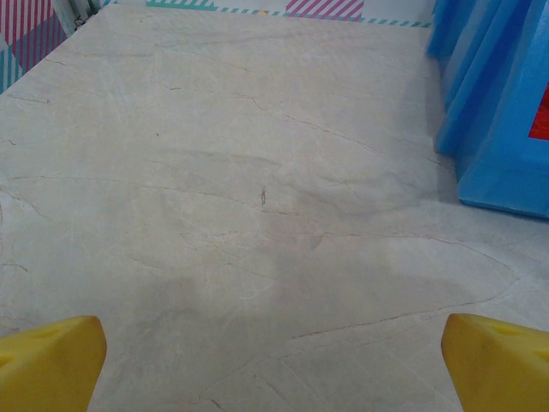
Q1. The point at (320, 336) is how far from the camera?
A1. 148 mm

Q2. The point at (480, 399) is how far from the camera?
A2. 78 mm

Q3. The point at (377, 155) is how far from the camera?
A3. 224 mm

Q4. The point at (339, 43) is how far from the camera?
A4. 326 mm

Q5. The point at (236, 397) is how far from the camera?
A5. 132 mm

Q6. The point at (271, 327) is how far from the camera?
A6. 150 mm

